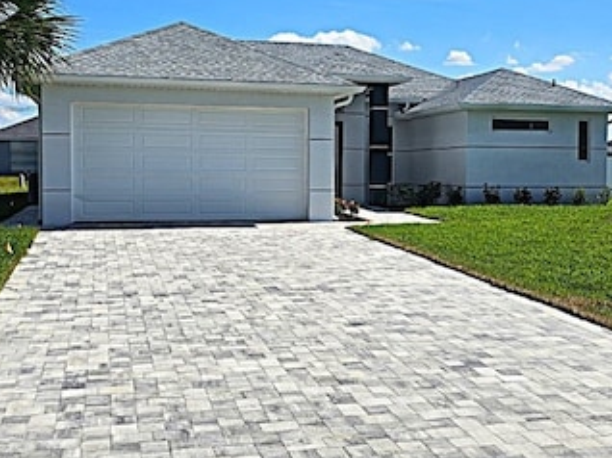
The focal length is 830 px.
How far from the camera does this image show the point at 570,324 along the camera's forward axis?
7.90m

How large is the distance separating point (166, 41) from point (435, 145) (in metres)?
9.32

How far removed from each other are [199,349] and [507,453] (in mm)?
3010

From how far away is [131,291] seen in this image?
9.29 metres

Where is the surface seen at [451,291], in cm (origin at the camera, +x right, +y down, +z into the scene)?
(169, 72, 955)

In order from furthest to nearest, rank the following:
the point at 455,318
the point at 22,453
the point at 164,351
the point at 455,318, the point at 164,351, the point at 22,453

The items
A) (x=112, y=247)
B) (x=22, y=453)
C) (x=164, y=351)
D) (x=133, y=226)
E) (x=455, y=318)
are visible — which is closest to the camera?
(x=22, y=453)

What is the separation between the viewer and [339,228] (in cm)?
1575

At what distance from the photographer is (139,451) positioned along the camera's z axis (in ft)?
15.2

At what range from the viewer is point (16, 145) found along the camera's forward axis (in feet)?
157

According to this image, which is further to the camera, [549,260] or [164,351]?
[549,260]

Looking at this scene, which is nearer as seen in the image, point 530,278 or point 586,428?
point 586,428

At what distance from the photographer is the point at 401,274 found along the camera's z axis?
1070 cm

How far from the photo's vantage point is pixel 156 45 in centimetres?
1708

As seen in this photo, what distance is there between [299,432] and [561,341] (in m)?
3.24

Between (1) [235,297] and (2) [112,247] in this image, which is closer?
(1) [235,297]

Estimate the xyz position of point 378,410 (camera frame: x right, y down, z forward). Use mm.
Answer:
(466, 1164, 5332)

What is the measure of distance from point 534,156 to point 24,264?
1548 centimetres

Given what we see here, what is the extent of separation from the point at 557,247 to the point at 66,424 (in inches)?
378

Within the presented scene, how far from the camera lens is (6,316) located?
8006 millimetres

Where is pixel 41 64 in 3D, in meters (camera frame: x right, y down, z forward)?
(-3.33, -2.08, 10.46)

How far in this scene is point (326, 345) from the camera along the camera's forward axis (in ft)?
23.0

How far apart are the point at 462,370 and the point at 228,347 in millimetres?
1944
